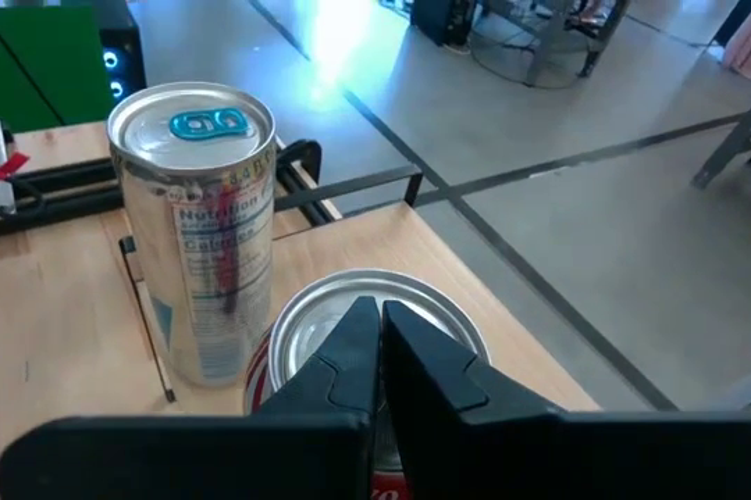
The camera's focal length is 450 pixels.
Question: Any idea how far the cola can at (317,306) is from the tall silver can at (191,127)?
Answer: 2.9 in

Question: How wide does the hand have to open to take the tall silver can at (191,127)?
Answer: 1.9 in

Question: How far from the camera would you say the tall silver can at (191,127) is?
Answer: 5.8 in

Question: The cola can at (317,306) — depth?
Answer: 4.8 in

